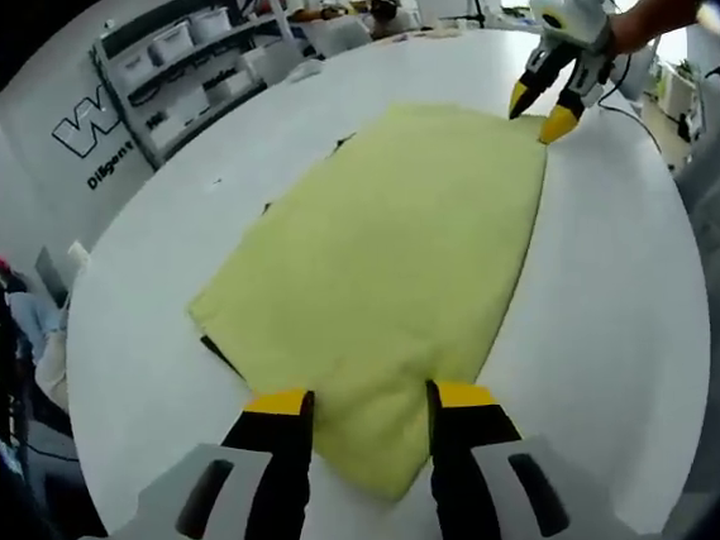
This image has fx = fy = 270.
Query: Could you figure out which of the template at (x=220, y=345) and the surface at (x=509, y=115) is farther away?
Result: The surface at (x=509, y=115).
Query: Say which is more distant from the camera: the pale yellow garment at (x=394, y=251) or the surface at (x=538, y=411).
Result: The pale yellow garment at (x=394, y=251).
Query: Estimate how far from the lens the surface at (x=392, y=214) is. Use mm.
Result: 193 millimeters.
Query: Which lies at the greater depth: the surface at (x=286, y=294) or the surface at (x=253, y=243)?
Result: The surface at (x=253, y=243).
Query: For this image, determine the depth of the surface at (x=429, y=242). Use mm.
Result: 168 millimeters.
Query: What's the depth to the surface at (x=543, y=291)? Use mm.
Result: 128 millimeters.
